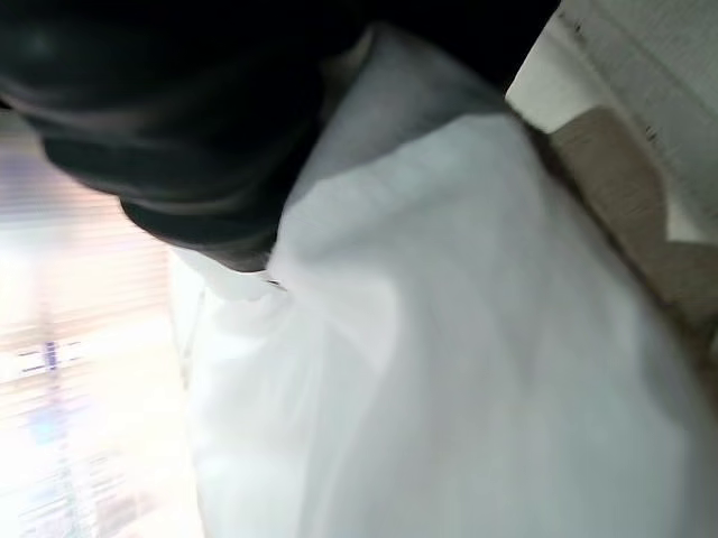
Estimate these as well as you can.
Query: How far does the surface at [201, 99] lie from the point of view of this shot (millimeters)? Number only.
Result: 76
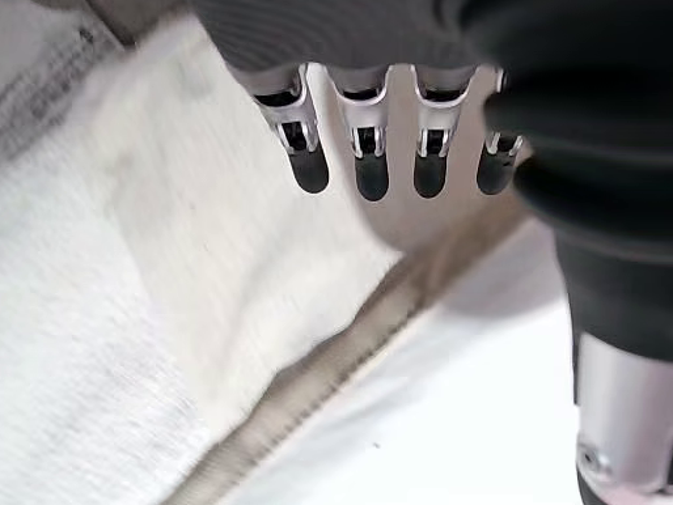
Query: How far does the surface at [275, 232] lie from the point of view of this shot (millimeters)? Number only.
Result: 268
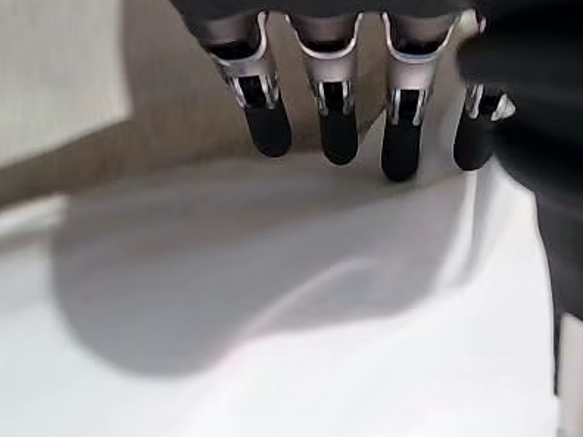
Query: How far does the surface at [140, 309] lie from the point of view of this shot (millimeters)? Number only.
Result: 158
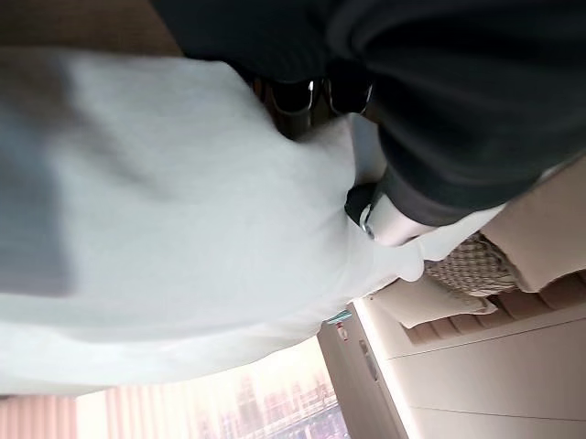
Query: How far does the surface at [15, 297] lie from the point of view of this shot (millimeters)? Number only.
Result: 110
